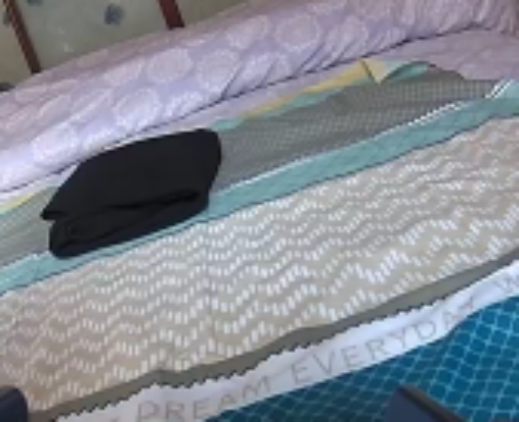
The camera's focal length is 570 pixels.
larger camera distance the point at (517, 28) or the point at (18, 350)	The point at (517, 28)
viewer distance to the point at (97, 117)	118.4 centimeters
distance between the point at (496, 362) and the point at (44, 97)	135.1 centimeters
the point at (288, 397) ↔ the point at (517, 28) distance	111.8 centimeters
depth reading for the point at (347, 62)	117.8 centimeters
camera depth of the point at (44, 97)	140.8 centimeters
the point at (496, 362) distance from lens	32.3 centimeters
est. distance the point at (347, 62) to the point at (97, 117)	53.9 centimeters
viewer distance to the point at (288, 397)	35.2 centimeters
